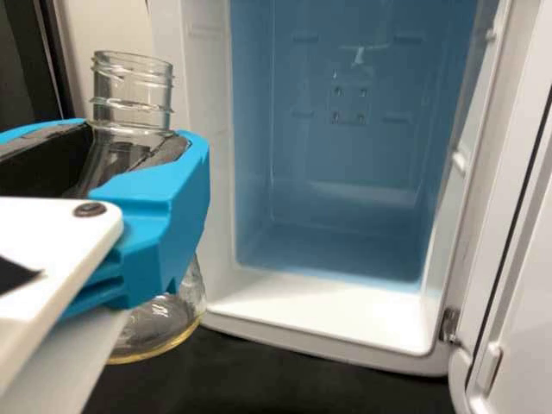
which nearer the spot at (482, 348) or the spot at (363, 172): spot at (482, 348)
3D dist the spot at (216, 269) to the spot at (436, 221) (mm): 211
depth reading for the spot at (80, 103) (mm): 1085
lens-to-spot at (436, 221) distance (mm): 330
